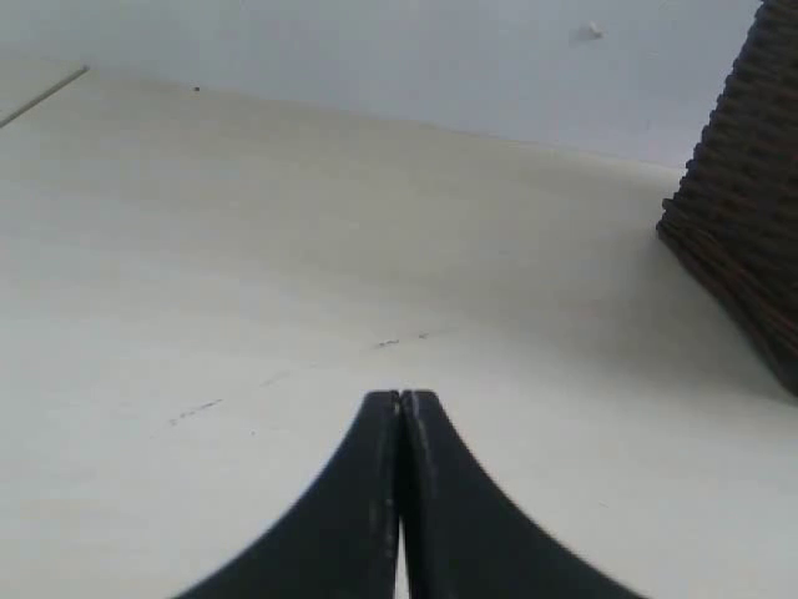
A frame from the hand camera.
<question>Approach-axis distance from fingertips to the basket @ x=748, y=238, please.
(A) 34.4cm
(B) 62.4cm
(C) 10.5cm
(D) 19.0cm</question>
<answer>A</answer>
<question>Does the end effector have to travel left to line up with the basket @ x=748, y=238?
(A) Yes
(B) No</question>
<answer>B</answer>
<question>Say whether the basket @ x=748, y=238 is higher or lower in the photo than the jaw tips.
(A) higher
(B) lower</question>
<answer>A</answer>
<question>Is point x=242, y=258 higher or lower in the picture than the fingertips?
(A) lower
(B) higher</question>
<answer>B</answer>
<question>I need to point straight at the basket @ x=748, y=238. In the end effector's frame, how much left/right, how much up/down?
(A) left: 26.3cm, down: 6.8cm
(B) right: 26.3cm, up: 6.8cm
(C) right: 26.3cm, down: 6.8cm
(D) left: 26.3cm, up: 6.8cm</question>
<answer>C</answer>
